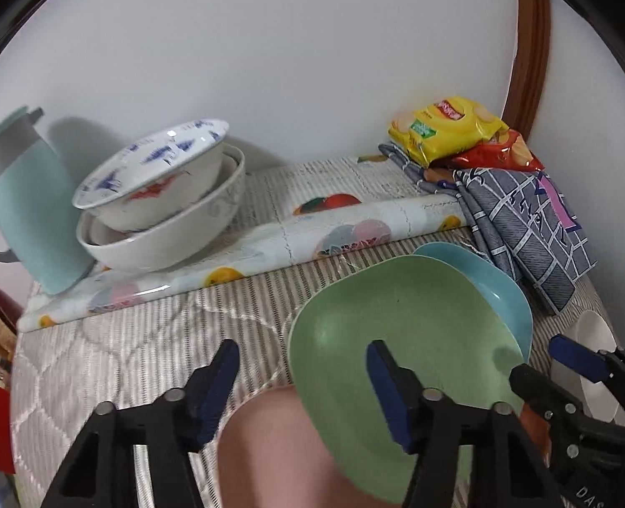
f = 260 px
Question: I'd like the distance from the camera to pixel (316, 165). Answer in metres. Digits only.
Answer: 0.365

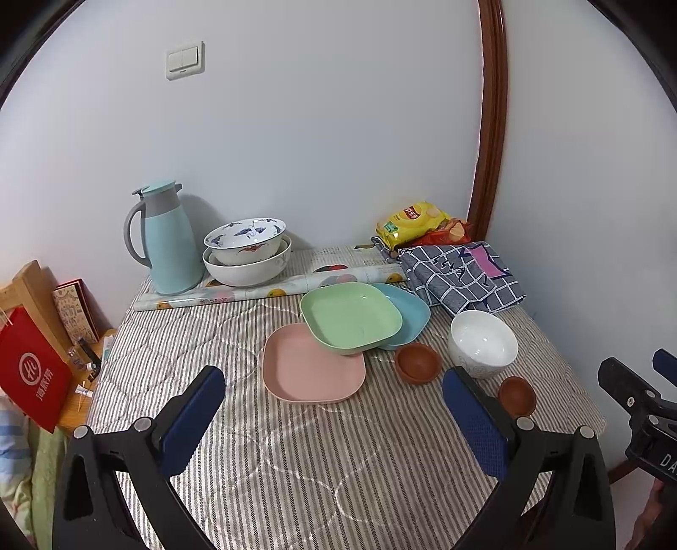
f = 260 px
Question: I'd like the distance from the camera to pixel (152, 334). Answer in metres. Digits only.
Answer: 0.409

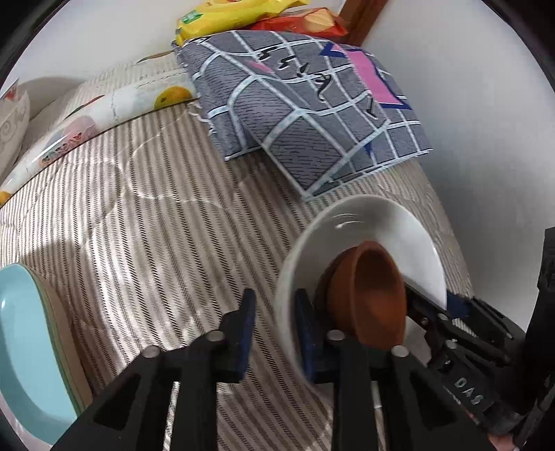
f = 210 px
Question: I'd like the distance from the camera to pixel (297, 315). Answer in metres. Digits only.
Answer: 0.086

